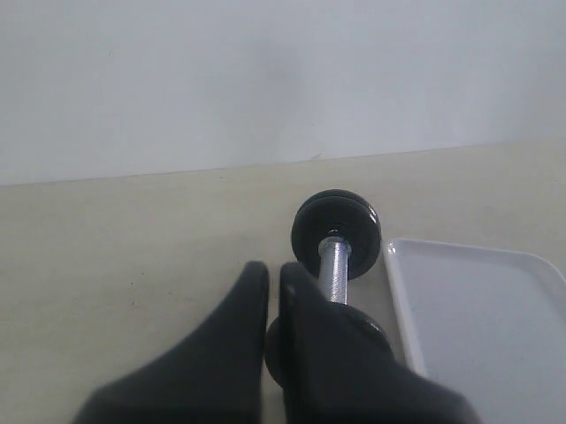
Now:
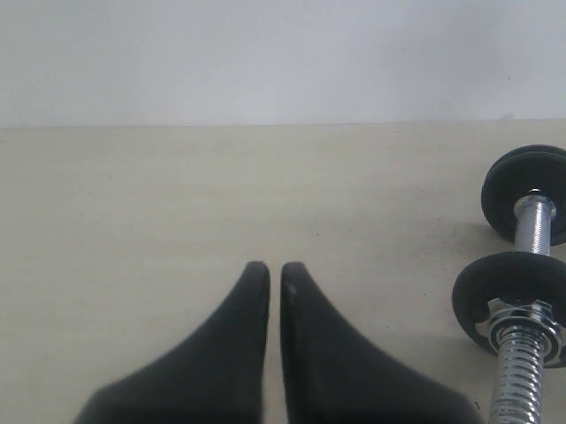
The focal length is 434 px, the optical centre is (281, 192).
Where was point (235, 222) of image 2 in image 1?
[35, 303]
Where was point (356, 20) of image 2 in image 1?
[164, 72]
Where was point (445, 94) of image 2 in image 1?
[259, 140]
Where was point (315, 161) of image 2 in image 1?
[134, 217]
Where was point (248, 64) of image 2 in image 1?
[47, 116]
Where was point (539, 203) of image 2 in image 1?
[337, 243]
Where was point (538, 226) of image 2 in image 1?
[337, 266]
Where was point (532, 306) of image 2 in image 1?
hidden
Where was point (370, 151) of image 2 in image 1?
[194, 200]
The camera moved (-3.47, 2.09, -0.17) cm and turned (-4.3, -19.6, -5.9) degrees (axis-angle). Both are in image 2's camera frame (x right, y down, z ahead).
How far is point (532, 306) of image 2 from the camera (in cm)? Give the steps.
Match in image 1: hidden, so can't triangulate
Depth by eye ≈ 26.3 cm
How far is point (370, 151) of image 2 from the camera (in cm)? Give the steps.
Match in image 1: (194, 200)
Lens distortion: small
With the camera's turn undone = (194, 200) rotated by (4.3, 19.6, 5.9) degrees = (345, 166)
Shift in x = 345 - 370 = -25 px
Pixels from centre = 345 - 281 = 64 px
Depth = (focal length * move right - pixels from centre * move ahead) / shift = (434 * (-3.47) - 64 * (-0.17)) / (-25) = (-1505.98 - (-10.88)) / (-25) = -1495.1 / (-25) = 59.8 cm
